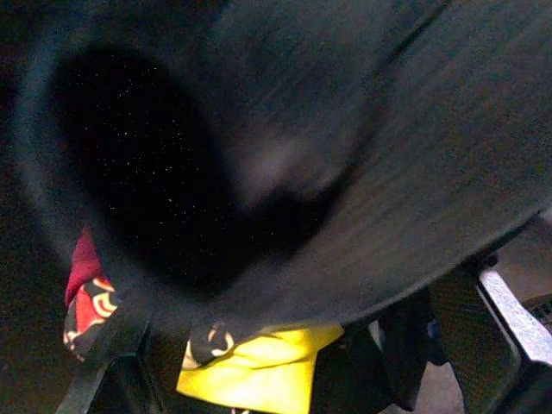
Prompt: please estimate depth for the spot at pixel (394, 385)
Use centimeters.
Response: 22 cm

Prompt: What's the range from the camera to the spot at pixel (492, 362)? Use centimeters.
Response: 7 cm

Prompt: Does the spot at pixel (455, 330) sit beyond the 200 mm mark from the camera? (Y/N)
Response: N

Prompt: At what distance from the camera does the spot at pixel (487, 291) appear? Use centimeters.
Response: 7 cm

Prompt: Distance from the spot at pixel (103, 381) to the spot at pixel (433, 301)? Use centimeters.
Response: 8 cm

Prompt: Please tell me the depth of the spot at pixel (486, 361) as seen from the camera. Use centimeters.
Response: 7 cm

